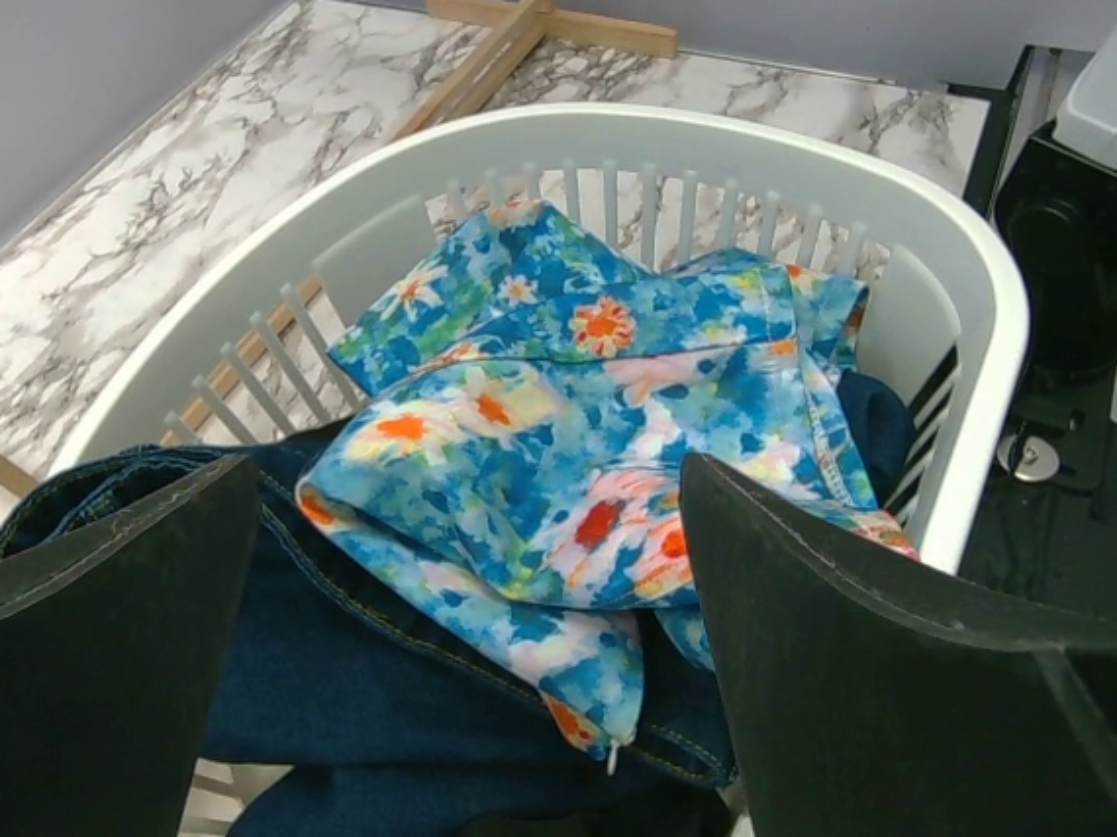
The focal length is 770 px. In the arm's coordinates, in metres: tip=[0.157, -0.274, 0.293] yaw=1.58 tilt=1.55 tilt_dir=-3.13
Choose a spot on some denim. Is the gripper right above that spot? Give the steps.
Denim: at (414, 738)
Spot straight below the gripper: (540, 686)
Error right in the image ≈ -0.050 m
Error up in the image ≈ -0.008 m
Image right, in the arm's axes = (cos(yaw), sin(yaw)) = (cos(1.58), sin(1.58)) = (-0.009, 1.000)
Image up, in the arm's axes = (-sin(yaw), cos(yaw)) = (-1.000, -0.009)
Move = error right * image right + error up * image up = -0.050 * (-0.009, 1.000) + (-0.008) * (-1.000, -0.009) = (0.008, -0.050) m
New position = tip + move = (0.157, -0.274) + (0.008, -0.050) = (0.165, -0.324) m
Distance to move = sqrt(0.008^2 + (-0.050)^2) = 0.051 m
Lined up (within 0.02 m)? 0.051 >= 0.02, so no
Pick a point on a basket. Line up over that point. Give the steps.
Basket: at (923, 263)
Spot straight below the gripper: (540, 686)
Error right in the image ≈ 0.179 m
Error up in the image ≈ 0.172 m
Image right, in the arm's axes = (cos(yaw), sin(yaw)) = (cos(1.58), sin(1.58)) = (-0.009, 1.000)
Image up, in the arm's axes = (-sin(yaw), cos(yaw)) = (-1.000, -0.009)
Move = error right * image right + error up * image up = 0.179 * (-0.009, 1.000) + 0.172 * (-1.000, -0.009) = (-0.174, 0.177) m
New position = tip + move = (0.157, -0.274) + (-0.174, 0.177) = (-0.017, -0.097) m
Distance to move = sqrt((-0.174)^2 + 0.177^2) = 0.248 m
Lined up already (within 0.02 m)? 0.248 >= 0.02, so no
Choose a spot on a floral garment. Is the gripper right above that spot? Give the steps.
Floral garment: at (543, 375)
Spot straight below the gripper: (540, 686)
Error right in the image ≈ 0.007 m
Error up in the image ≈ 0.119 m
Image right, in the arm's axes = (cos(yaw), sin(yaw)) = (cos(1.58), sin(1.58)) = (-0.009, 1.000)
Image up, in the arm's axes = (-sin(yaw), cos(yaw)) = (-1.000, -0.009)
Move = error right * image right + error up * image up = 0.007 * (-0.009, 1.000) + 0.119 * (-1.000, -0.009) = (-0.119, 0.006) m
New position = tip + move = (0.157, -0.274) + (-0.119, 0.006) = (0.038, -0.268) m
Distance to move = sqrt((-0.119)^2 + 0.006^2) = 0.119 m
Lined up (within 0.02 m)? 0.119 >= 0.02, so no
